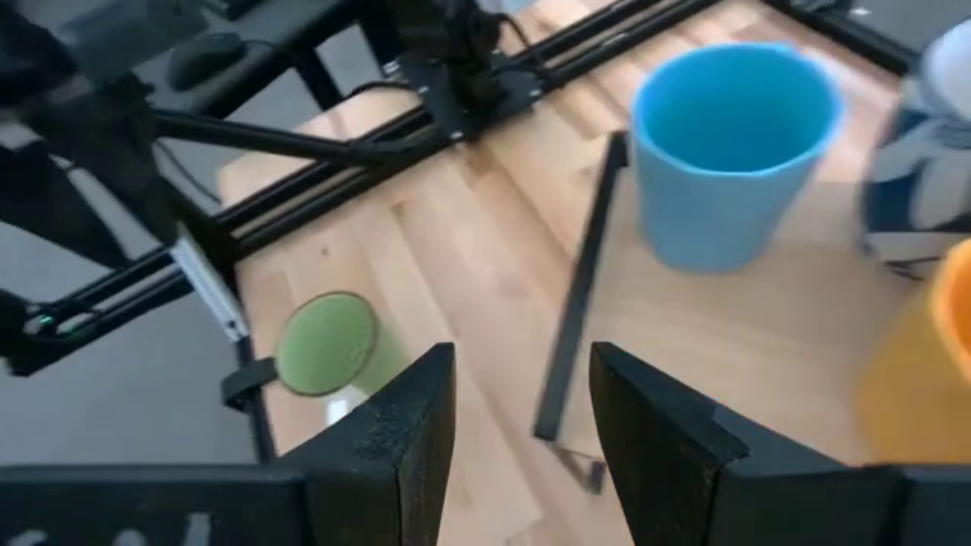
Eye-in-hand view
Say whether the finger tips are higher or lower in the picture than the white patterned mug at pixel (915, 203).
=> lower
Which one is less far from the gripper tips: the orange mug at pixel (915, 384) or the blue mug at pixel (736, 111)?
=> the orange mug
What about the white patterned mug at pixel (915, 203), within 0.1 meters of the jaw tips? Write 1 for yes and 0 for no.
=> 0
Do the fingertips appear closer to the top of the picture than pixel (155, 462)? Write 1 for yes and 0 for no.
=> 1
